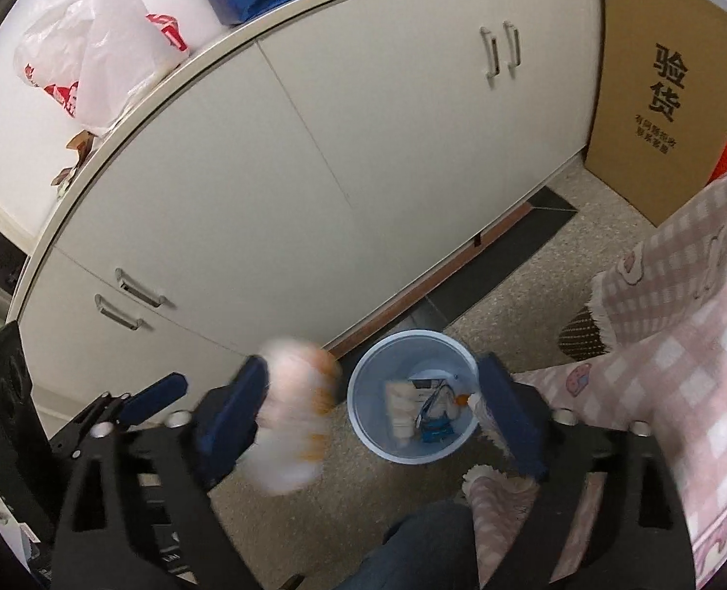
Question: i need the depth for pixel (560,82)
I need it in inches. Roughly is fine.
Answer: Roughly 19in.

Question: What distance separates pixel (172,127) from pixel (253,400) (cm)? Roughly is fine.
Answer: Just about 33cm.

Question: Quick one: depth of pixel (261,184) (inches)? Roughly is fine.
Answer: About 15in.

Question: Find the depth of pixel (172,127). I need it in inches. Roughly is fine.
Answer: Its depth is about 10in.

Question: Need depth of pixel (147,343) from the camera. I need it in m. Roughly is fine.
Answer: Estimated at 0.46m.

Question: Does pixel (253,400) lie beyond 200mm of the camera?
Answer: No.

